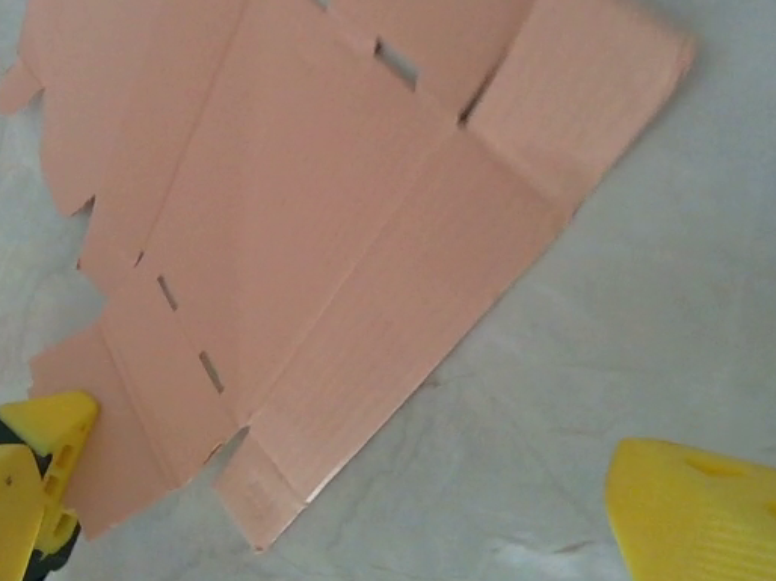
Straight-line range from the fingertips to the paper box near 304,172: 0.13 meters.
